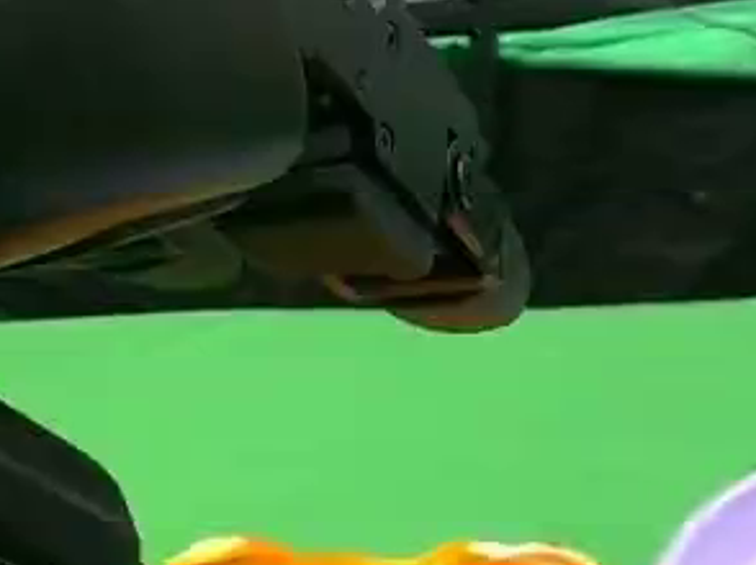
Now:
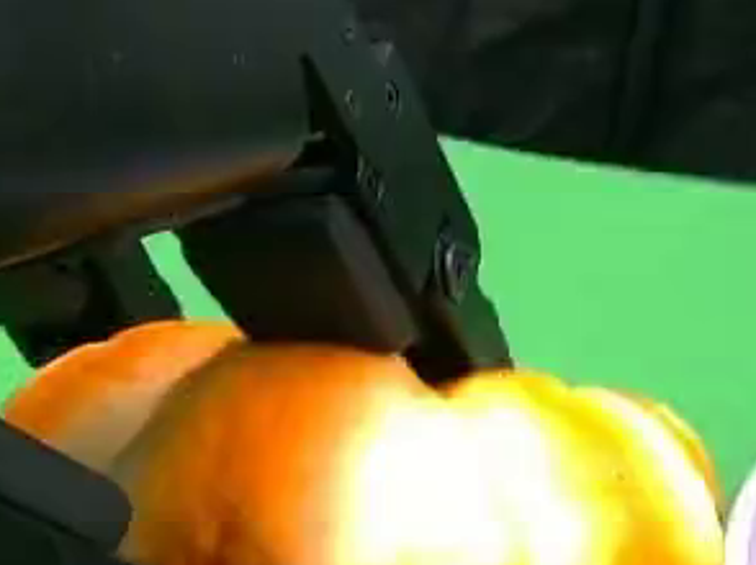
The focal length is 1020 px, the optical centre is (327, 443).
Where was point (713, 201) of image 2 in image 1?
[579, 329]
